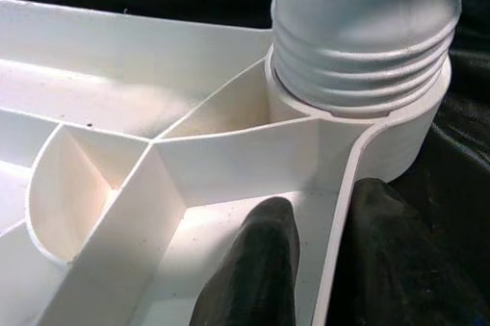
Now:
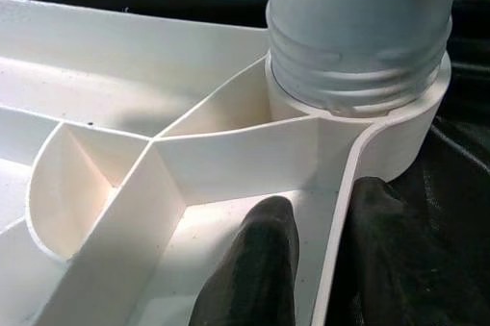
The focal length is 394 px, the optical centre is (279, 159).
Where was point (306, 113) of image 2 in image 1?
[307, 115]
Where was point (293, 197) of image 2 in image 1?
[293, 198]
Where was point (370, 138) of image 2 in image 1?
[370, 139]
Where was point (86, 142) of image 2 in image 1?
[85, 144]
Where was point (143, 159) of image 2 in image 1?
[143, 161]
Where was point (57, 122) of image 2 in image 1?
[56, 124]
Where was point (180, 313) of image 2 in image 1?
[181, 315]
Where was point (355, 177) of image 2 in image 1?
[356, 178]
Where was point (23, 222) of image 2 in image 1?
[23, 225]
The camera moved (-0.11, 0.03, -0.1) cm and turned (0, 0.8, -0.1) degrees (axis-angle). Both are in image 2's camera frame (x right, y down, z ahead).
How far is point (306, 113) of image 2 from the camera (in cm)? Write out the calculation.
In image 1: (307, 115)
Lens distortion: small
With the camera's turn undone = (307, 115) rotated by (0, -0.8, 0.1) degrees = (302, 115)
Parallax in x = 302 - 306 = -4 px, too small to triangulate
Depth by eye ≈ 10.6 cm
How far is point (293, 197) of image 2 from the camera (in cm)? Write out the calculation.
In image 1: (293, 198)
Lens distortion: small
With the camera's turn undone = (293, 198) rotated by (0, -0.8, 0.1) degrees = (287, 198)
Parallax in x = 287 - 293 = -6 px, too small to triangulate
Depth by eye ≈ 12.9 cm
